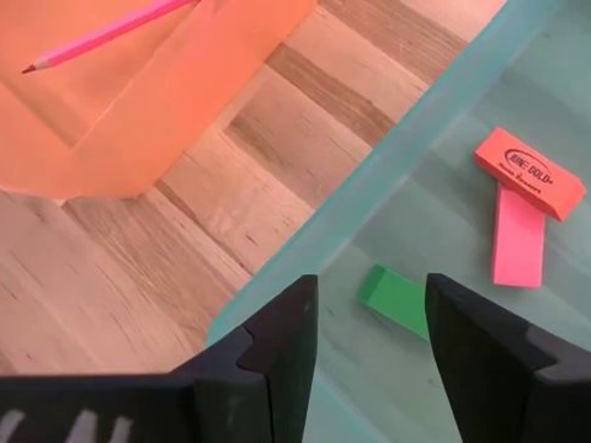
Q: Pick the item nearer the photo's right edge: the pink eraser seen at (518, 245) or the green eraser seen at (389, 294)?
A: the pink eraser
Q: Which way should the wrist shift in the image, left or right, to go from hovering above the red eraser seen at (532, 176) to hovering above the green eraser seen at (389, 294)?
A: left
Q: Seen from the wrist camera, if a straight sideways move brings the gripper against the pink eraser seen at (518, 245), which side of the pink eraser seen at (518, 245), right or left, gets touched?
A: left
